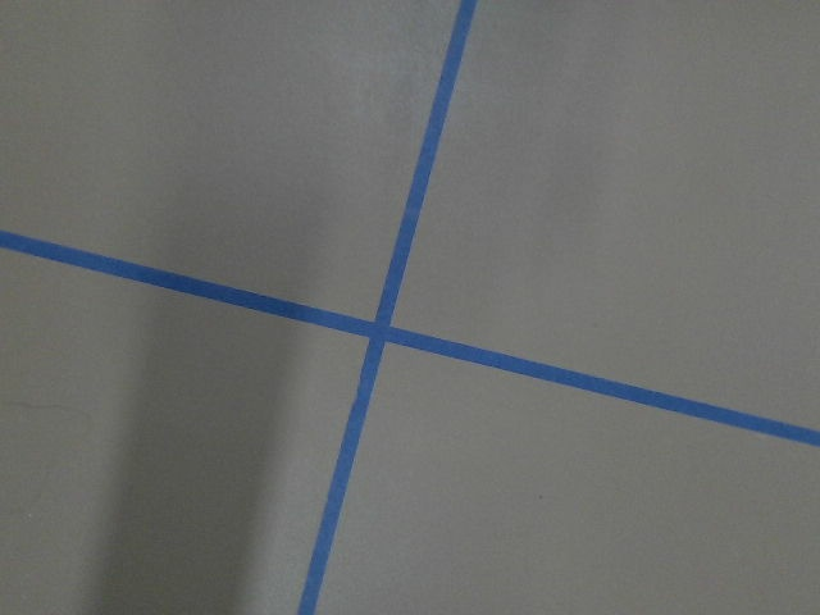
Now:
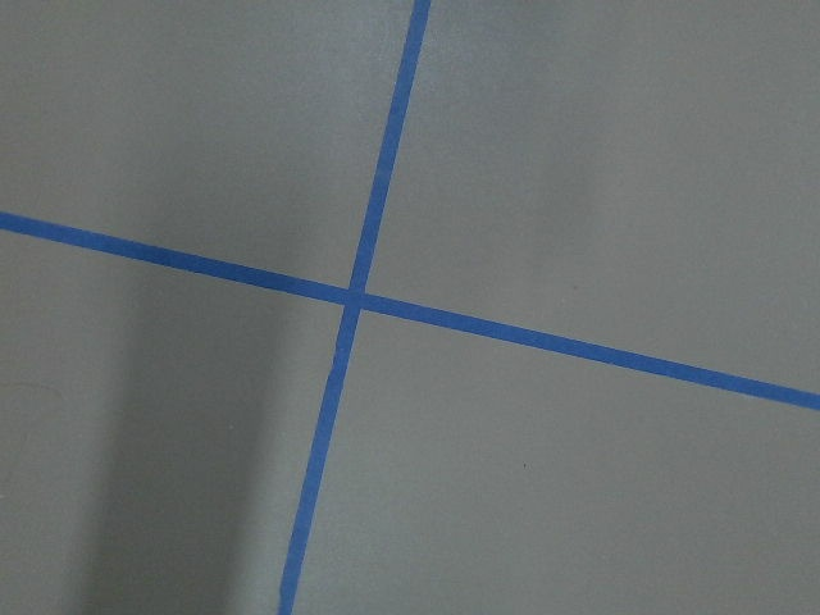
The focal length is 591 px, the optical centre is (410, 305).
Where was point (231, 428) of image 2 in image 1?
[254, 456]
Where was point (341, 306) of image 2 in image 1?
[366, 339]
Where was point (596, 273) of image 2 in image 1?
[615, 310]
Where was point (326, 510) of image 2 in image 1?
[345, 537]
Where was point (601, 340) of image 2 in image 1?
[618, 376]
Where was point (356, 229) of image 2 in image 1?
[382, 263]
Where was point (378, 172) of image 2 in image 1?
[405, 206]
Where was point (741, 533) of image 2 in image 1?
[745, 565]
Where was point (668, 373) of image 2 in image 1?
[681, 409]
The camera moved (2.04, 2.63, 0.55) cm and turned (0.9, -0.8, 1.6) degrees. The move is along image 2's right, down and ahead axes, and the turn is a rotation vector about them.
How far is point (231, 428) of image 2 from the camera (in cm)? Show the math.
Match in image 1: (254, 456)
Lens distortion: small
Without the rotation = (254, 456) rotated by (-0.9, 0.8, -1.6) degrees = (267, 470)
Shift in y = 470 - 428 = 42 px
Pixels from centre = 470 - 305 = 165 px
Depth = (focal length × move down - pixels from centre × move ahead) / shift = (591 × 2.63 - 165 × 0.55) / 42 = (1554.33 - 90.75) / 42 = 1463.58 / 42 = 34.8 cm
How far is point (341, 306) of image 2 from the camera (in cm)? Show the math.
Match in image 1: (366, 339)
Lens distortion: small
Without the rotation = (366, 339) rotated by (-0.9, 0.8, -1.6) degrees = (375, 349)
Shift in y = 349 - 306 = 43 px
Pixels from centre = 349 - 305 = 44 px
Depth = (focal length × move down - pixels from centre × move ahead) / shift = (591 × 2.63 - 44 × 0.55) / 43 = (1554.33 - 24.2) / 43 = 1530.13 / 43 = 35.6 cm
